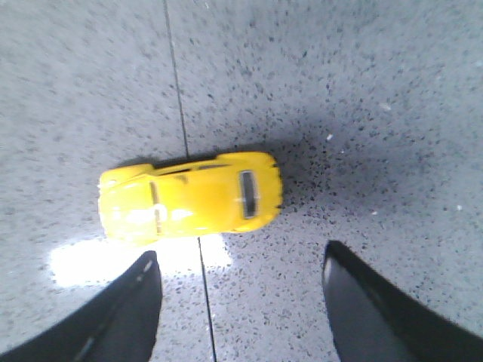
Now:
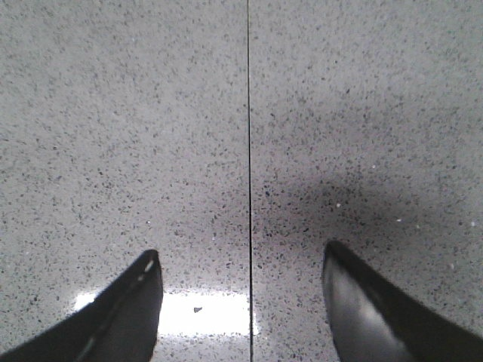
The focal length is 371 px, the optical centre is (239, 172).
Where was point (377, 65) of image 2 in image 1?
[341, 16]
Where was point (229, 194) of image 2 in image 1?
hidden
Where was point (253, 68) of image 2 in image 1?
[178, 33]
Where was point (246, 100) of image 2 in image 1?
[173, 80]
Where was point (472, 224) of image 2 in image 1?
[459, 209]
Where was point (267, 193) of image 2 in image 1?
hidden
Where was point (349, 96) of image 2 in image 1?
[307, 63]
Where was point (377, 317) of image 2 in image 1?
on the gripper
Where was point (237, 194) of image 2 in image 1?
hidden
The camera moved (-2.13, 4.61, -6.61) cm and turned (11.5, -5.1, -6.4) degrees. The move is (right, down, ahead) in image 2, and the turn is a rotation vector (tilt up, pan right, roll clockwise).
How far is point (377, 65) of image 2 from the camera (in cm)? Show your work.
Match in image 1: (341, 16)
Lens distortion: small
Without the rotation = (341, 16) rotated by (-11.5, 5.1, 6.4) degrees = (383, 108)
Disparity in y = 108 - 65 = 43 px
Pixels from centre = 108 - 172 = -64 px
Depth = (focal length · move down - pixels from centre · move ahead) / disparity = (371 · 4.61 - (-64) · (-6.61)) / 43 = (1710.31 - 423.04) / 43 = 1287.27 / 43 = 29.9 cm
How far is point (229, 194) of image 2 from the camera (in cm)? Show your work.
Match in image 1: hidden, so can't triangulate
Depth ≈ 29.1 cm
